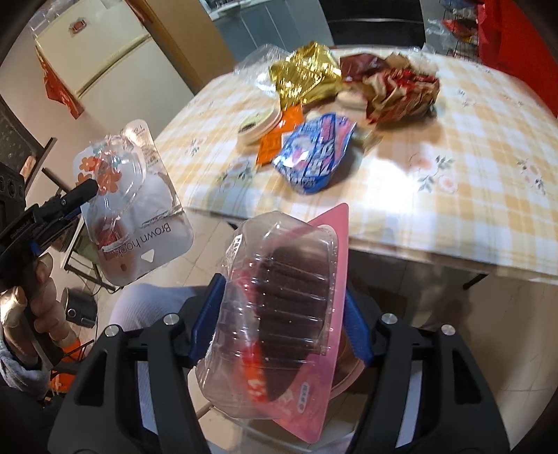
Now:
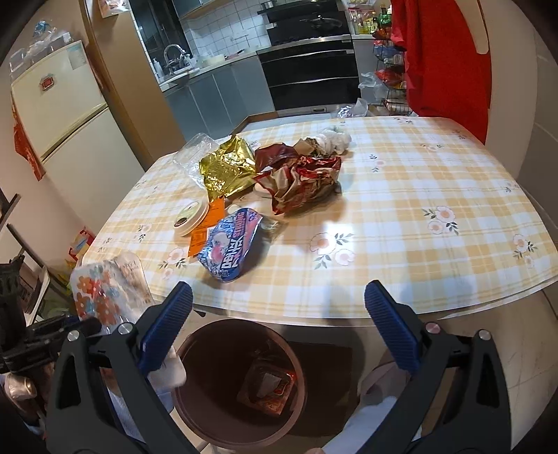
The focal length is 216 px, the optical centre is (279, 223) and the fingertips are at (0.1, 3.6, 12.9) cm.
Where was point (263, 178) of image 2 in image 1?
[353, 84]
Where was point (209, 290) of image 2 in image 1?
[283, 204]
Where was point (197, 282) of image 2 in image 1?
[267, 194]
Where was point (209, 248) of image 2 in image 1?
[287, 153]
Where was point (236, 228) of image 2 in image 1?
[323, 132]
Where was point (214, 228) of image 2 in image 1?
[292, 133]
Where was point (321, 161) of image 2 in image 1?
[419, 76]
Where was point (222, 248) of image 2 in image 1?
[305, 153]
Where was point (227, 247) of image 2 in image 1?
[312, 152]
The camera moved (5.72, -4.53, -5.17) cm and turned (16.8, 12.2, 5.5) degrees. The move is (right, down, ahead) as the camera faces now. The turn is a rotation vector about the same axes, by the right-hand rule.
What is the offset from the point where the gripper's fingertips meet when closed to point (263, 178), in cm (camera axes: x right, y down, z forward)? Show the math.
Match in image 1: (353, 84)
Lens distortion: too large to triangulate
Depth by eye ≈ 35.3 cm
Right of the camera ≈ -2.7 cm
Down from the camera ≈ -7.5 cm
Offset = (right, down, depth) − fingertips = (-2.7, -7.5, 35.3) − (0.1, 3.6, 12.9) = (-2.8, -11.1, 22.4) cm
Between the fingers? no
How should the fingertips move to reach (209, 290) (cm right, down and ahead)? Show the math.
Match in image 1: (283, 204)
Lens distortion: too large to triangulate
Depth by eye ≈ 29.8 cm
Right of the camera ≈ -10.5 cm
Down from the camera ≈ 10.0 cm
Offset = (right, down, depth) − fingertips = (-10.5, 10.0, 29.8) − (0.1, 3.6, 12.9) = (-10.6, 6.4, 16.9) cm
Between the fingers? no
